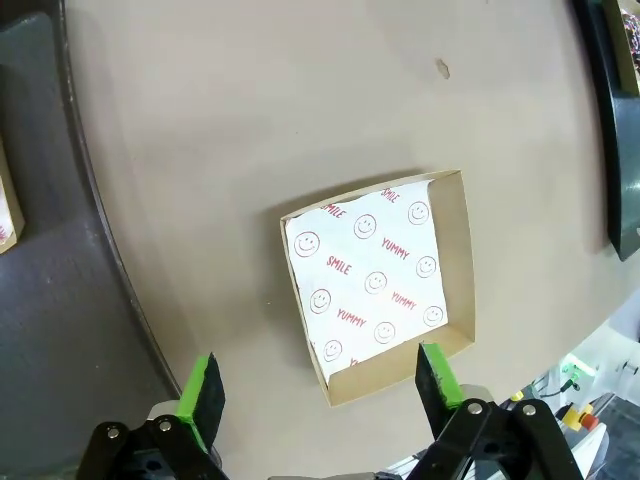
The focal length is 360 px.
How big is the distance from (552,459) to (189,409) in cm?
10.4

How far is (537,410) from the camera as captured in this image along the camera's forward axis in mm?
87

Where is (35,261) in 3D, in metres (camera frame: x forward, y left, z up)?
(0.188, 0.188, -0.011)

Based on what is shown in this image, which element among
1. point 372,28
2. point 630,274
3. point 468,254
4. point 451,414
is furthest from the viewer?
point 630,274

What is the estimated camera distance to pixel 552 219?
1.031 feet

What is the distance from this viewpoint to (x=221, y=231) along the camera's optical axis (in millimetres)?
226

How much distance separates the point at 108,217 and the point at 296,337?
15.4 centimetres

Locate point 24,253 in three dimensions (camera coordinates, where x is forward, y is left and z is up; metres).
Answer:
(0.184, 0.196, -0.006)

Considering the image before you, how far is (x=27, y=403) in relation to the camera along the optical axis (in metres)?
0.199

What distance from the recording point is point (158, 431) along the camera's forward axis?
0.084 m

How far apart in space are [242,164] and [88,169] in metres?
0.099

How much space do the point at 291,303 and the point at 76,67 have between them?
0.219m

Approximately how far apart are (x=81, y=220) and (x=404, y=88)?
0.237m

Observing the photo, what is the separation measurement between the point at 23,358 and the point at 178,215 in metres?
0.167

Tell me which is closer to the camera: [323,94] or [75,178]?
[75,178]

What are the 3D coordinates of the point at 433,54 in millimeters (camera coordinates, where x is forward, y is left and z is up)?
(242, -87, 146)

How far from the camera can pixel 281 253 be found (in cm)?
24.1

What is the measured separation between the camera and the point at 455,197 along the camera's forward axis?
251 mm

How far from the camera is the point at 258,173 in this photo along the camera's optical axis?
0.739 feet

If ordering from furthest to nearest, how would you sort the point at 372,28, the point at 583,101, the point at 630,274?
the point at 630,274
the point at 583,101
the point at 372,28

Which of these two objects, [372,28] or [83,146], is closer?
[83,146]

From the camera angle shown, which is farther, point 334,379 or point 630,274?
point 630,274

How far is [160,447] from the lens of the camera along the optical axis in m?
0.078
